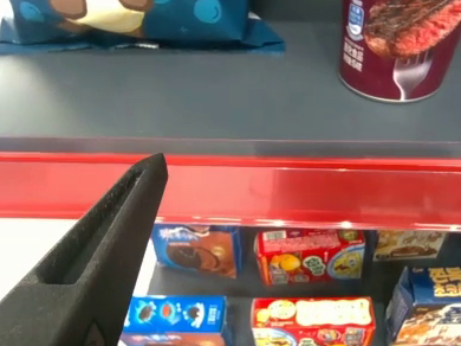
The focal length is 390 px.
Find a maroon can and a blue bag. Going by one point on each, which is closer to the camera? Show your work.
Maroon can: at (406, 10), depth: about 19.1 cm
Blue bag: at (77, 11), depth: about 23.7 cm
Comparison: 19.1 < 23.7
Answer: maroon can
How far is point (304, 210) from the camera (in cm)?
22.2
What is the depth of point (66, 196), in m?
0.23
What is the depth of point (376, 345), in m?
0.50
